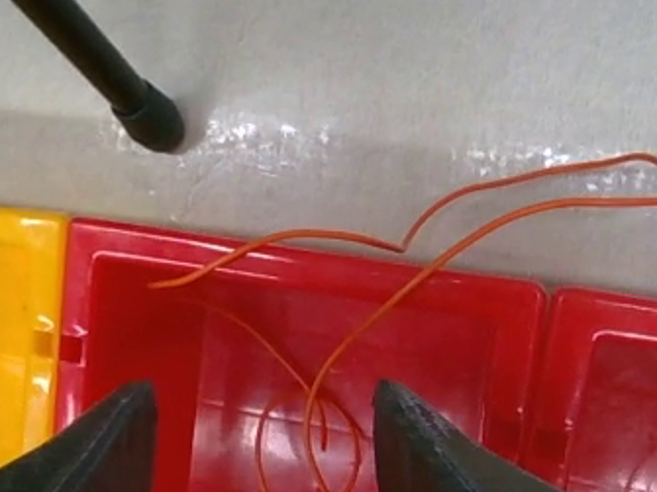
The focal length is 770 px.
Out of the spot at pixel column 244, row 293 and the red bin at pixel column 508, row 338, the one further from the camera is the spot at pixel column 244, row 293.
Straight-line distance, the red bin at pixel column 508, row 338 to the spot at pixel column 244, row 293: 116 mm.
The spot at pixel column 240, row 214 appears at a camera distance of 269 mm.
